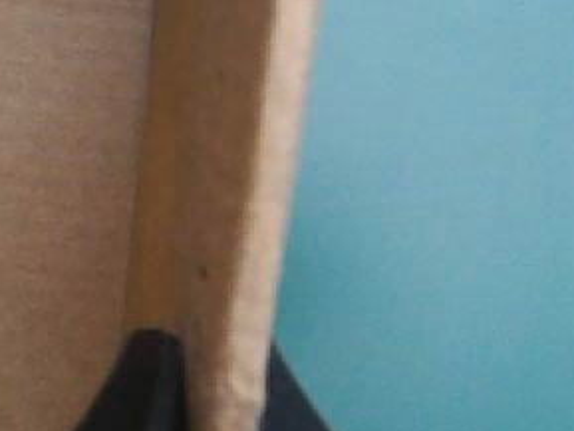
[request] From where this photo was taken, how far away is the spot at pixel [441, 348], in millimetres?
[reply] It's about 211 mm away.
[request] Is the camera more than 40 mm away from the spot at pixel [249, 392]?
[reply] Yes
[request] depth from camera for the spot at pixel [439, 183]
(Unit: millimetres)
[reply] I'd estimate 207 mm.
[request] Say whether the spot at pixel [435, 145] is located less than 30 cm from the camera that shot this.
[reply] Yes
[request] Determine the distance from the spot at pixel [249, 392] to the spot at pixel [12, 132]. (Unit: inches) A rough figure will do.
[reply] Close to 4 in.
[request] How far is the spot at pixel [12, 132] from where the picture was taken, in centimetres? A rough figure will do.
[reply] The camera is 17 cm from the spot at pixel [12, 132].
